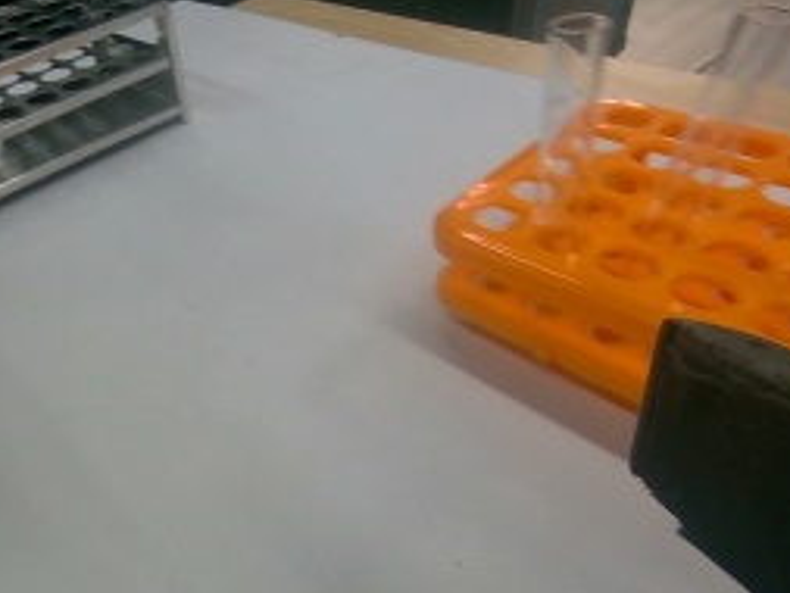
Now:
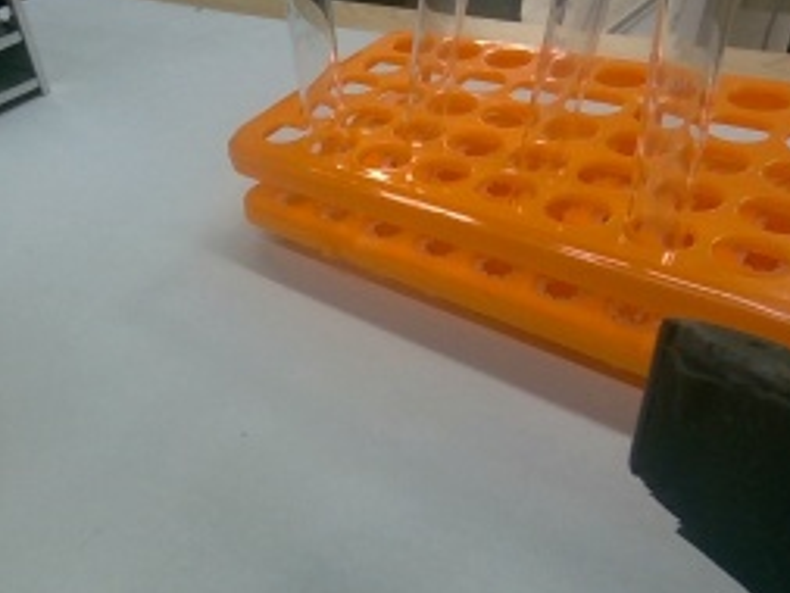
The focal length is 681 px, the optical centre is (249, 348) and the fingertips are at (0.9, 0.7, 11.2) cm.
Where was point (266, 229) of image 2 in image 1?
[457, 312]
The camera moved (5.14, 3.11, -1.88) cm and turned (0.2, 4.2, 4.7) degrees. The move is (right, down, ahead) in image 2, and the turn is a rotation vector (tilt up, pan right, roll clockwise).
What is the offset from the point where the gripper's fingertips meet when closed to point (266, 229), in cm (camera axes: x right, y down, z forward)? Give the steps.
Same point in image 1: (457, 312)
Lens distortion: small
Corrected for the turn = (457, 312) rotated by (-0.2, -4.2, -4.7) degrees = (400, 300)
Disparity in x = 400 − 266 = 134 px
Pixels from centre = 400 − 249 = 151 px
Depth = (focal length × move right − pixels from centre × move ahead) ÷ disparity = (681 × 5.14 − 151 × (-1.88)) ÷ 134 = (3500.34 − (-283.88)) ÷ 134 = 3784.22 ÷ 134 = 28.2 cm
Right of the camera = (x − centre x) × depth ÷ focal length = (266 − 249) × 28.2 ÷ 681 = 0.7 cm
Down from the camera = (y − centre y) × depth ÷ focal length = (229 − 348) × 28.2 ÷ 681 = -4.9 cm
Offset = (right, down, depth) − fingertips = (0.7, -4.9, 28.2) − (0.9, 0.7, 11.2) = (-0.2, -5.6, 17.0) cm
If I closed now, would that point be between the fingertips? no
